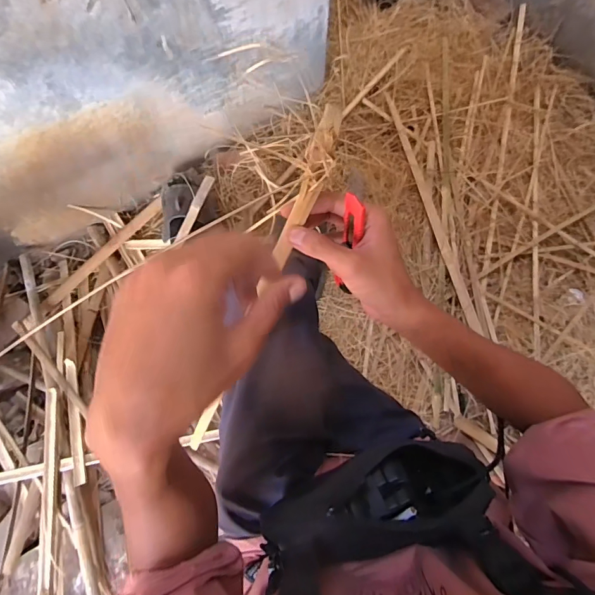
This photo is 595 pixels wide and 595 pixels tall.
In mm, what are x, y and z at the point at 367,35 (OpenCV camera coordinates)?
(194, -727, 1128)

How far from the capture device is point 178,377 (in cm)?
21.5

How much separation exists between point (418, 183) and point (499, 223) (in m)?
0.23

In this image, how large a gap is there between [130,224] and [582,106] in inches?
50.21

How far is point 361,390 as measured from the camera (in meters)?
0.60

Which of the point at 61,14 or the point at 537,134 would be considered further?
the point at 537,134

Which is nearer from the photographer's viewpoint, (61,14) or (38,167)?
(61,14)

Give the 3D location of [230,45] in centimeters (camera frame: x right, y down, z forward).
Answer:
(-14.0, -52.5, 84.8)

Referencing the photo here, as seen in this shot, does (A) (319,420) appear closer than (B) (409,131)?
Yes

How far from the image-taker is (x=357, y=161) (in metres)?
1.05

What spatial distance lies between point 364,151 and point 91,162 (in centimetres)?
66.3

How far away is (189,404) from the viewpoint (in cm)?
21.9

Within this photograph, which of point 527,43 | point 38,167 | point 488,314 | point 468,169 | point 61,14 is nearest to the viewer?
point 61,14

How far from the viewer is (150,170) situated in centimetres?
104.2

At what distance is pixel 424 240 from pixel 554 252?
0.35 metres

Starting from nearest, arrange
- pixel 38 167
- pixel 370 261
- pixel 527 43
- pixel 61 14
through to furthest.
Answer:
1. pixel 370 261
2. pixel 61 14
3. pixel 38 167
4. pixel 527 43

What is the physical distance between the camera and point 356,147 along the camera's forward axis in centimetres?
109.7

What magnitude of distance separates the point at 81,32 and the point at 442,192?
83.9 cm

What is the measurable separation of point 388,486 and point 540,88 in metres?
1.16

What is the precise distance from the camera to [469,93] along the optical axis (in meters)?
1.14

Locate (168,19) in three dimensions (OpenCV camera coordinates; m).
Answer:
(-0.232, -0.497, 0.729)

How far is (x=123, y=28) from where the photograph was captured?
698 millimetres

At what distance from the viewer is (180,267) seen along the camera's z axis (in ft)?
0.71
